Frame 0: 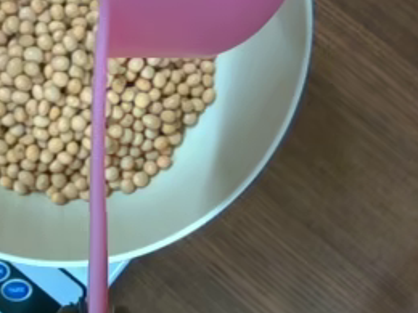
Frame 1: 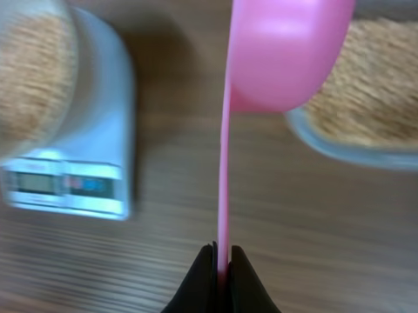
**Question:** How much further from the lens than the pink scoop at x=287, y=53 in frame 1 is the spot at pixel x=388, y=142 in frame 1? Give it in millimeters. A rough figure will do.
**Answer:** approximately 105 millimeters

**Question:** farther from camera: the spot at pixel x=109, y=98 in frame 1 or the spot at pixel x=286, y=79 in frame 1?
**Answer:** the spot at pixel x=109, y=98 in frame 1

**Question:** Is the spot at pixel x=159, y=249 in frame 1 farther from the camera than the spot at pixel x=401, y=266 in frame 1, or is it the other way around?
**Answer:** the spot at pixel x=159, y=249 in frame 1

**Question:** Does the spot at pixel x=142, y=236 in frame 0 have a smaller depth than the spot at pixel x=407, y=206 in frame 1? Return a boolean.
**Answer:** true

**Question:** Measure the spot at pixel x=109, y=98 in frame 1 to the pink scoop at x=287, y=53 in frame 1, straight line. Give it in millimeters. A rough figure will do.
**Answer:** approximately 218 millimeters

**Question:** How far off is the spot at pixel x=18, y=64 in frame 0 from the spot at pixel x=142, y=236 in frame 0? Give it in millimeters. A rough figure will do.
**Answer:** approximately 86 millimeters

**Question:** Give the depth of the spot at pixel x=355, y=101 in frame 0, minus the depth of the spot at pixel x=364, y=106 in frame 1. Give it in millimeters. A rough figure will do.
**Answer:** 71 millimeters

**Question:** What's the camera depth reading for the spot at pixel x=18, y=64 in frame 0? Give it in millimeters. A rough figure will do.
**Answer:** approximately 201 millimeters

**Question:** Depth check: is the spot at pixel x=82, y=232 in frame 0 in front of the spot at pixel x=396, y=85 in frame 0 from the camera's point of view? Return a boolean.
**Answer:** true

